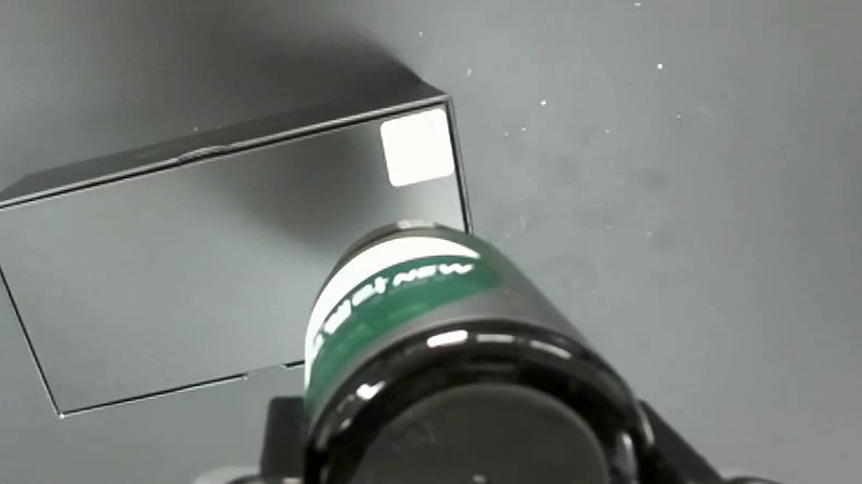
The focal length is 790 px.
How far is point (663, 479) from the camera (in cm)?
13.9
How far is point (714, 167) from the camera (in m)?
0.404
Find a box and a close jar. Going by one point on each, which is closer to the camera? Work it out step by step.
Box: pixel (194, 268), depth ≈ 33.6 cm
Close jar: pixel (475, 425), depth ≈ 13.7 cm
Compare the depths: 13.7 < 33.6
Answer: close jar
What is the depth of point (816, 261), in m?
0.425
